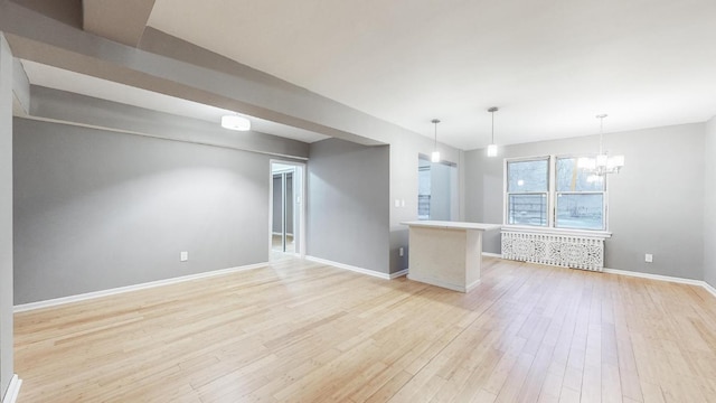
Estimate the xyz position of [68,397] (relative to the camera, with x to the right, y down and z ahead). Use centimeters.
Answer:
(-189, 128, 178)

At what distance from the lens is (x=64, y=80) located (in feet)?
9.42

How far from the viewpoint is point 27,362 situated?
216cm

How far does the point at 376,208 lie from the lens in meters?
4.71

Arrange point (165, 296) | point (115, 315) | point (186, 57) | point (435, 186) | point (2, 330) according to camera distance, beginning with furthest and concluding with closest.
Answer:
point (435, 186) > point (165, 296) > point (115, 315) > point (186, 57) > point (2, 330)

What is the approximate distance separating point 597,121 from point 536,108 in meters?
1.46

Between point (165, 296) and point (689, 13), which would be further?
point (165, 296)

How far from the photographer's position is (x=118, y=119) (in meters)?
3.50

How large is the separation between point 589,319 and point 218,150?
5655mm

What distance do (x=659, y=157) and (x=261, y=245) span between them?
706 centimetres

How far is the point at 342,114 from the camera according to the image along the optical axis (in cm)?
359

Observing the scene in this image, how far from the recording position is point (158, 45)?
2.08 m

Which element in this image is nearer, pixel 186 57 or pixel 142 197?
pixel 186 57

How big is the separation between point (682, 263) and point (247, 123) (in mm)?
6981

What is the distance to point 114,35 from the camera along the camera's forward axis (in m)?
1.83

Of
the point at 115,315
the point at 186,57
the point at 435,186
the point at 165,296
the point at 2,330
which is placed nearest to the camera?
the point at 2,330

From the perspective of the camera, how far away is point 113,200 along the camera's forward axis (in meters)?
3.70

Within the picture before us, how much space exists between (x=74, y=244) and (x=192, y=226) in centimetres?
133

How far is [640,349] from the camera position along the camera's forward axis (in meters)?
2.38

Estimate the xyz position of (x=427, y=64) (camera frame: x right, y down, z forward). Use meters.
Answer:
(0.66, -1.28, 2.56)

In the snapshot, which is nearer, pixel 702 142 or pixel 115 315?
pixel 115 315

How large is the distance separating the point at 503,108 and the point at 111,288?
5804 millimetres

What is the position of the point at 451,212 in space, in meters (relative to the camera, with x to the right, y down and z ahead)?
(2.34, 0.27, 6.84)
